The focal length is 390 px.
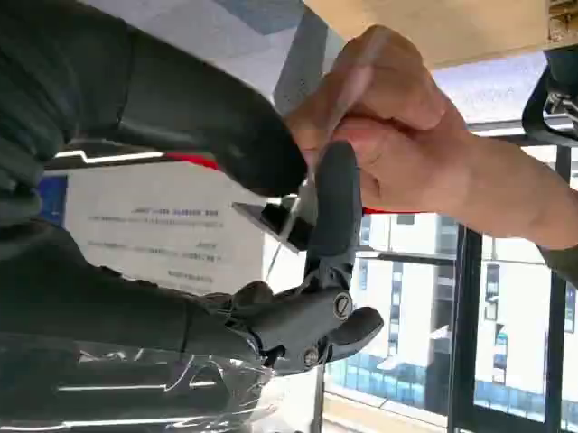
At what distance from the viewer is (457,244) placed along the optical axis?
303.6 centimetres

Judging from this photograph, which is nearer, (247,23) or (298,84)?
(298,84)

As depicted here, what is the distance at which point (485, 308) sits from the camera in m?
2.849

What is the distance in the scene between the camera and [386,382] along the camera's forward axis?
3.283m

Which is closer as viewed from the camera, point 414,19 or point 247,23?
point 414,19

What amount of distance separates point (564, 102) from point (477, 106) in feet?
6.068

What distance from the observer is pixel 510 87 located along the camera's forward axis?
203.9 cm

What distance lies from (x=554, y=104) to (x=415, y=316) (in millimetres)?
2743

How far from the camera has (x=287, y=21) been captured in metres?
1.744

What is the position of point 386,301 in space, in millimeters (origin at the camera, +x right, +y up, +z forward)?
(854, -749, 3373)

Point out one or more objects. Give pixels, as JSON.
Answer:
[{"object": "thin pale card", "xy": [348, 93]}]

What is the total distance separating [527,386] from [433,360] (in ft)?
2.257

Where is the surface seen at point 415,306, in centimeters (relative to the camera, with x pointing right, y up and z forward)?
(106.7, -75.5, 321.0)

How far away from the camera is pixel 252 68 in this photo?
2.275 metres

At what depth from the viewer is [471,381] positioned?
280.2 centimetres

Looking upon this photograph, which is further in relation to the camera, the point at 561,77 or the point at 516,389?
the point at 516,389

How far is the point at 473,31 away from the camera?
41.9 cm

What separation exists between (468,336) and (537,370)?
1.617 ft
